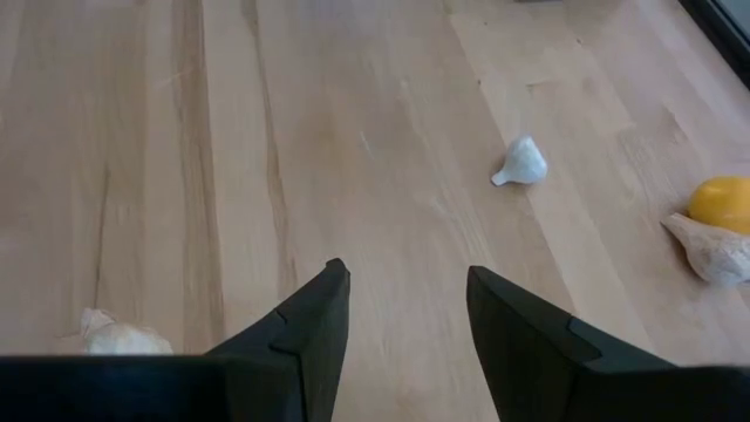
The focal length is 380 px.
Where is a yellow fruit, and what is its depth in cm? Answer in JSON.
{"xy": [720, 201], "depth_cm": 28.5}
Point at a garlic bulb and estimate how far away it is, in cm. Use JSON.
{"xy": [524, 168], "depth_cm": 28.8}
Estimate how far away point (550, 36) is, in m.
0.391
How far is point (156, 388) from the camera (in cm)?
3.5
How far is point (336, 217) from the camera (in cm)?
27.4
